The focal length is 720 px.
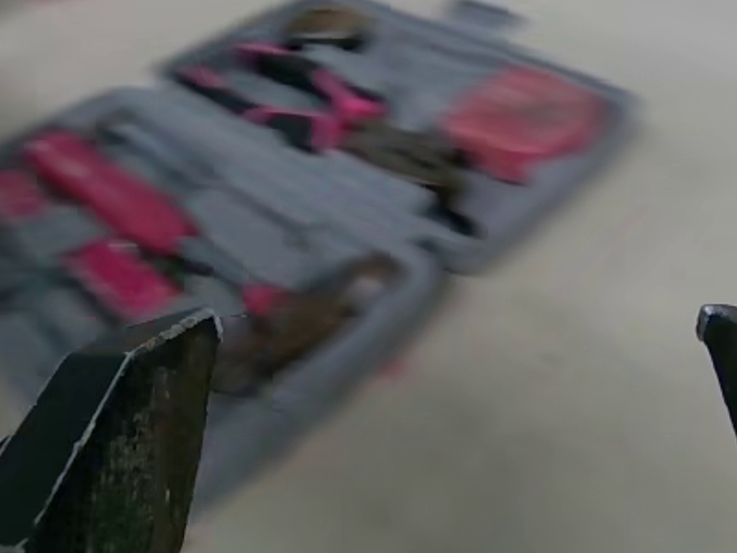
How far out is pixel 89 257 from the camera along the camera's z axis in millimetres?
252

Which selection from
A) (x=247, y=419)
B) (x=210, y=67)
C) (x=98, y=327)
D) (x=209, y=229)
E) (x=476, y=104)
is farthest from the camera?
(x=210, y=67)

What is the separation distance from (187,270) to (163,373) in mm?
168

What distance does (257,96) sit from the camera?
0.320 meters

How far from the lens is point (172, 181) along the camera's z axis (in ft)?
0.925

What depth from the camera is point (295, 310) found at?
0.225 meters

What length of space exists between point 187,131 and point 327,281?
0.111 m

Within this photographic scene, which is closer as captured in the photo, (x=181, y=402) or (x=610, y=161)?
(x=181, y=402)

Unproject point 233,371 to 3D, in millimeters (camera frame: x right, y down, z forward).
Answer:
(-39, 27, 210)

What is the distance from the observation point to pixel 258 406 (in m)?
0.198

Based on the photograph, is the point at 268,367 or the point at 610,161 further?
the point at 610,161

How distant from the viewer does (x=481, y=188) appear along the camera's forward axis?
0.261m

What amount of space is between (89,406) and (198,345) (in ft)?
0.095

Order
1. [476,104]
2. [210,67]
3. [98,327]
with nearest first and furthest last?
1. [98,327]
2. [476,104]
3. [210,67]

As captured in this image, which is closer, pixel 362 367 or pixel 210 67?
pixel 362 367

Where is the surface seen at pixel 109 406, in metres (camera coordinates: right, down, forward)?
(-0.024, 0.012, 0.067)

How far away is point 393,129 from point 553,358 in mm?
123

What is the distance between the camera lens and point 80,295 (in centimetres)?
23.7

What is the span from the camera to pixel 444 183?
26.4 centimetres

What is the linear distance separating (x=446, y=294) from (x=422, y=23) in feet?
0.588

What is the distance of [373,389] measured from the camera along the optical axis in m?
0.214

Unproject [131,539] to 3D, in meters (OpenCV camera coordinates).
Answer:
(-0.023, 0.025, 0.069)

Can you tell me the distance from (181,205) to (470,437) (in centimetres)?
14.0
